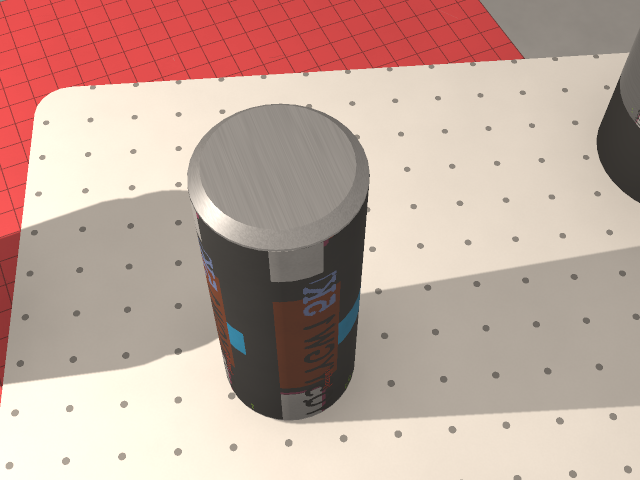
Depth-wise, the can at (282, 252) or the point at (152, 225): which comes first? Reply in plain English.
Closer: the can at (282, 252)
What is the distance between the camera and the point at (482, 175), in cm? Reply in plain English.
Maybe 42.0 cm.
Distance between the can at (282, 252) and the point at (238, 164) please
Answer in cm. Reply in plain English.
Straight line: 3.0 cm.
